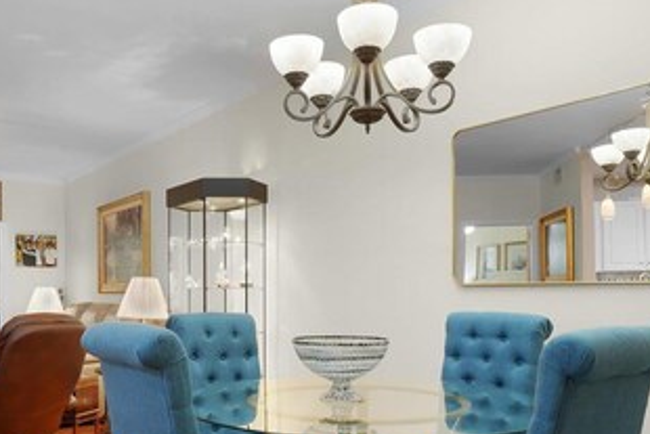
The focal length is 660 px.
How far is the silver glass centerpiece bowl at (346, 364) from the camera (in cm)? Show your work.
Endpoints: (292, 346), (388, 346)
Real span ≈ 33.0 cm
Span in pixels = 388 − 292 = 96 px
Depth = focal length × real span / span in pixels = 660 × 33.0 / 96 = 226.9 cm
